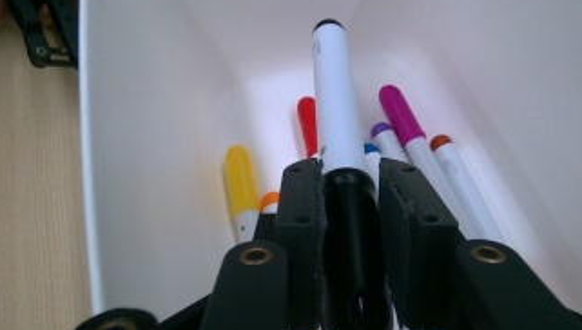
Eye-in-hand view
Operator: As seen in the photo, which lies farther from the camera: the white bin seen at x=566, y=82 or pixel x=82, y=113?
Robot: the white bin seen at x=566, y=82
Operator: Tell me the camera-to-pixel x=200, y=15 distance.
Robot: 230mm
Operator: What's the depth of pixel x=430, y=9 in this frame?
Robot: 240mm
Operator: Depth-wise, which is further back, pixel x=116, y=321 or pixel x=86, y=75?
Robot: pixel x=86, y=75
